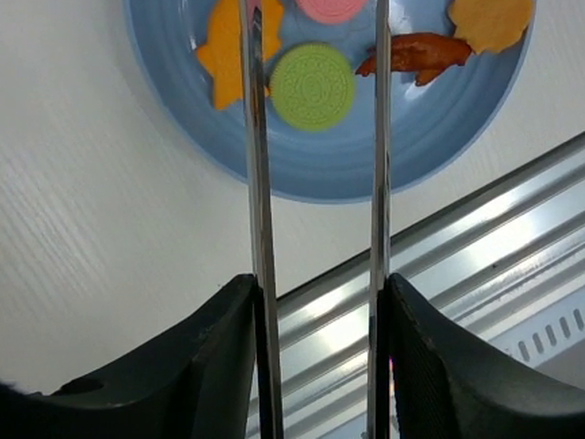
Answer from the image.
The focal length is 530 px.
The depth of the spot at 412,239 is 31.7 cm.
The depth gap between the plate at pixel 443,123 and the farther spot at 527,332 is 6.1 cm.
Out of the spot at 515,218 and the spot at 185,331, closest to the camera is the spot at 185,331.
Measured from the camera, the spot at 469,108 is 28.0 cm away.
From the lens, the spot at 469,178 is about 31.1 cm away.
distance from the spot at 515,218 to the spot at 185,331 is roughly 27.3 cm
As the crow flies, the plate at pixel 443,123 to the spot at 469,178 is 4.5 cm.
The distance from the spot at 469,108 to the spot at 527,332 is 16.4 cm.
